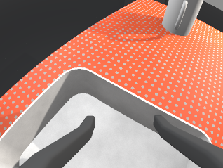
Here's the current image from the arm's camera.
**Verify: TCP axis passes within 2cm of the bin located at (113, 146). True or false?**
false

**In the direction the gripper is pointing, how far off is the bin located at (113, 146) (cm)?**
1.7

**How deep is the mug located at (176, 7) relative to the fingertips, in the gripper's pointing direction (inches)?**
6.9

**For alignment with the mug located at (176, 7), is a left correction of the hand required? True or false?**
false

